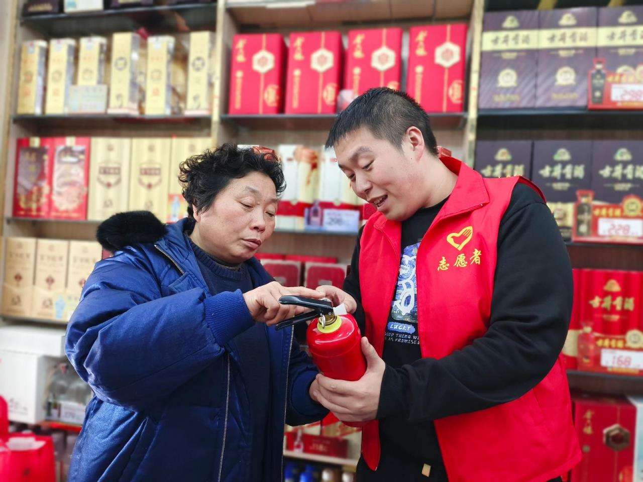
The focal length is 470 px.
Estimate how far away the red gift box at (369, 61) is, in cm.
220.1
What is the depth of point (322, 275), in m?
2.207
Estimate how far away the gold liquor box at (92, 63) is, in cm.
249.2
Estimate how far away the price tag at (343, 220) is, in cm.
224.0
